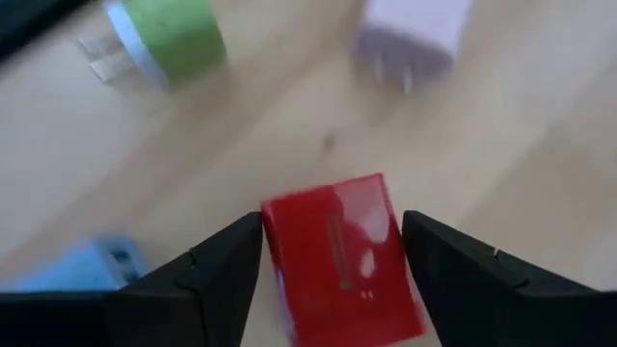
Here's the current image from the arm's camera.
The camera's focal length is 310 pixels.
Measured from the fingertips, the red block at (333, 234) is 1.3 cm away.
